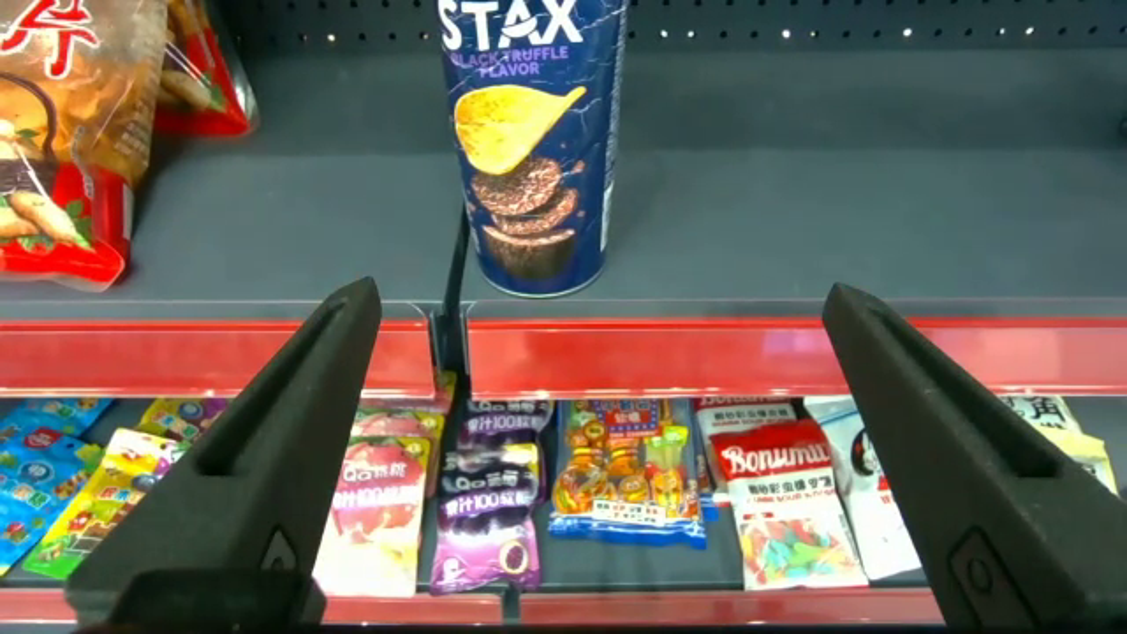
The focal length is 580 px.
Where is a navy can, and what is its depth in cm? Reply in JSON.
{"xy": [530, 50], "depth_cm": 20.0}
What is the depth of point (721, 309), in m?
0.274
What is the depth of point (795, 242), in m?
0.305
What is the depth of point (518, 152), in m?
0.225
